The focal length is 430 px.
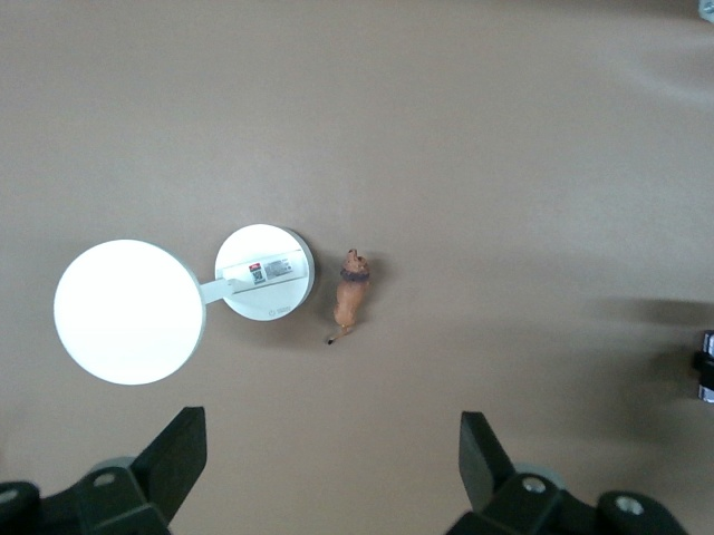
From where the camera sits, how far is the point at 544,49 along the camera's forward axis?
50.4 centimetres

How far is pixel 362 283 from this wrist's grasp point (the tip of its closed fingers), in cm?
32.8

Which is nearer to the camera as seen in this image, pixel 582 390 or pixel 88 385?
pixel 582 390

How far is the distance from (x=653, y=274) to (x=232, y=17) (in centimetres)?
60.3

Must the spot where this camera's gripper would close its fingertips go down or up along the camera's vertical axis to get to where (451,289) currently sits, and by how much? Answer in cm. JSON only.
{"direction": "up", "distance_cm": 4.1}

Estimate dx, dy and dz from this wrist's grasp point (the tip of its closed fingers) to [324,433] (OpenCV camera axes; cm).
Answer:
(-3.8, 15.1, 40.8)

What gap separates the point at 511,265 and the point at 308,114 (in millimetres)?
312

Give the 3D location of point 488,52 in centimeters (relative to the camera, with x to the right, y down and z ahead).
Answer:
(15.1, -26.0, 50.9)

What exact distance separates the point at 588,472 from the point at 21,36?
36.07 inches

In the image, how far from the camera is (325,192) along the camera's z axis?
1.773 ft

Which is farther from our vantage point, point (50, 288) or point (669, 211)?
point (50, 288)

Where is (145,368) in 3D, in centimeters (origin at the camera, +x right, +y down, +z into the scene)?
(-17.3, 7.8, 34.7)

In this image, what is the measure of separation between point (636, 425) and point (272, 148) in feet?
1.879

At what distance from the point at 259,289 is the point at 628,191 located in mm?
457

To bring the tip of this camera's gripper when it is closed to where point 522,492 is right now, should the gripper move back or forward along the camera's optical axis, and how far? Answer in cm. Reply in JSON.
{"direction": "back", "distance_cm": 6.3}

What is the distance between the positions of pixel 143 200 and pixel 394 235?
33.0cm

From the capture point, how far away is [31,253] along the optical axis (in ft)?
1.909

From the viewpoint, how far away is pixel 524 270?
1.739 ft

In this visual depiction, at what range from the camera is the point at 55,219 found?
1.883ft

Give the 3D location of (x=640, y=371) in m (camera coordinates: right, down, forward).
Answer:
(0.347, 0.123, 0.531)

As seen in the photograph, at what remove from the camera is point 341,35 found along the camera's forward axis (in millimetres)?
521

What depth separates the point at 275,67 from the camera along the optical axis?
0.531 metres

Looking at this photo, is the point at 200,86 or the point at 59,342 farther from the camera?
the point at 59,342

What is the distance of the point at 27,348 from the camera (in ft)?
1.959

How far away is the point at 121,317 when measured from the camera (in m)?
0.342
